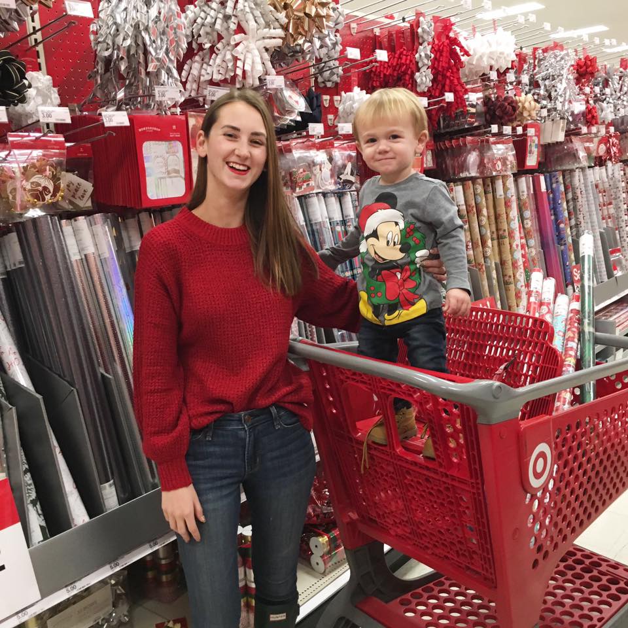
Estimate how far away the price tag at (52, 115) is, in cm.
146.8
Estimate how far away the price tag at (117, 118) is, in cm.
156.5
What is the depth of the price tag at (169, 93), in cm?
170.6
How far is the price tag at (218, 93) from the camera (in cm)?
190.7
